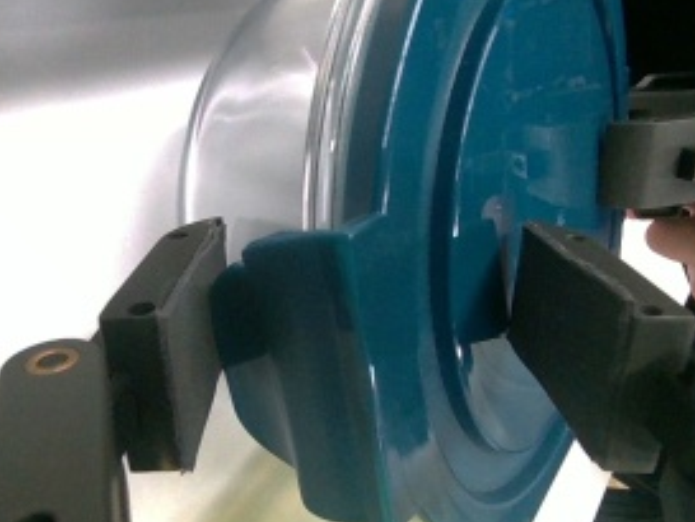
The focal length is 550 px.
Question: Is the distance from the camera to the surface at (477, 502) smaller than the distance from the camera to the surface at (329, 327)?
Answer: Nope

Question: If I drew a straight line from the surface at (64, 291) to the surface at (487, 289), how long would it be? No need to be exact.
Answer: 95 mm

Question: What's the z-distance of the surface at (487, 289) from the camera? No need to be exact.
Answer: 106 mm

